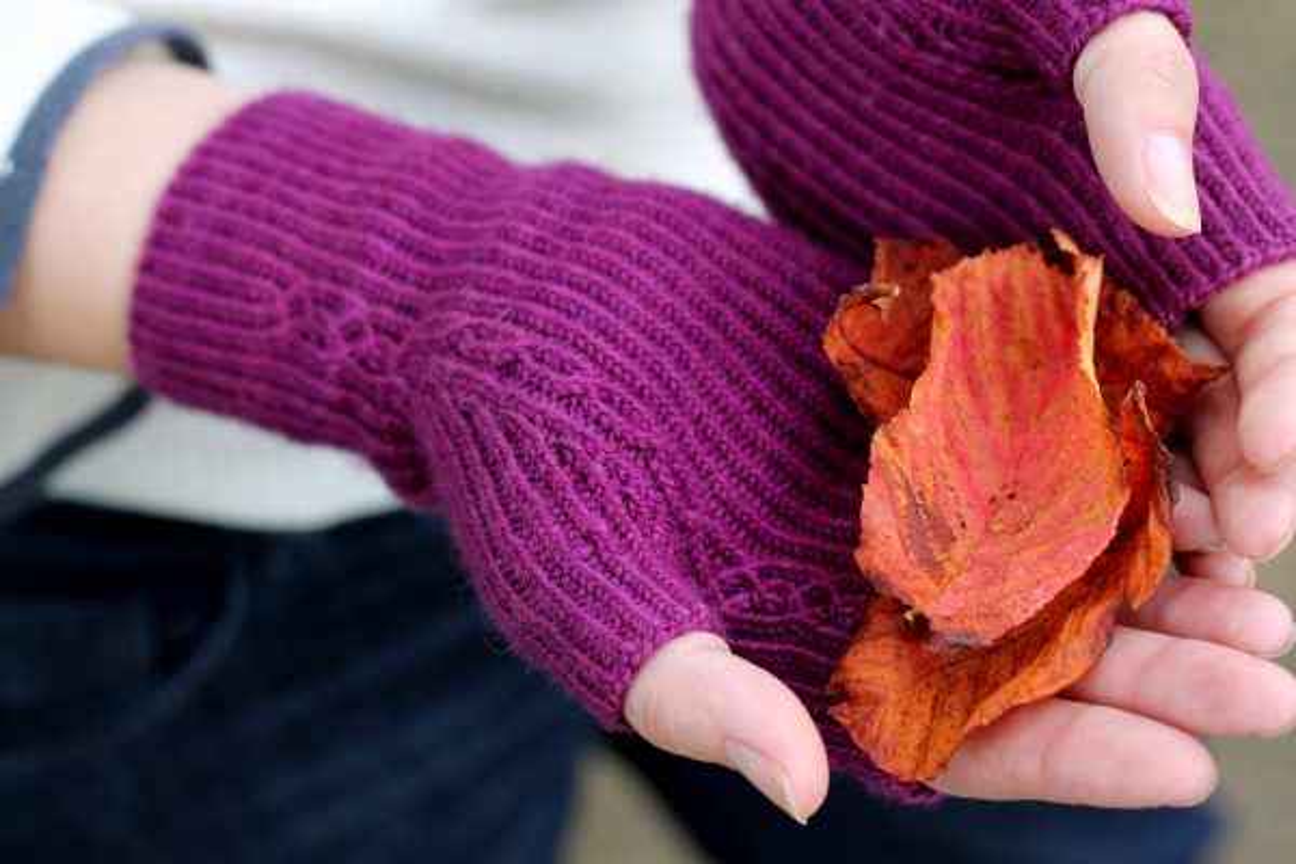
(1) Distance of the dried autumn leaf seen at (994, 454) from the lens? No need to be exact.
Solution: about 0.41 m
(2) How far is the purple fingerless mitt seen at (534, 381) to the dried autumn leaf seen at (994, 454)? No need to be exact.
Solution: about 0.08 m
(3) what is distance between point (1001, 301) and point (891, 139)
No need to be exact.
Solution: about 0.04 m
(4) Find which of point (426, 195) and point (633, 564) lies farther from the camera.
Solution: point (426, 195)
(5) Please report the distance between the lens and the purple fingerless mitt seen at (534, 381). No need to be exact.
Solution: about 0.40 m
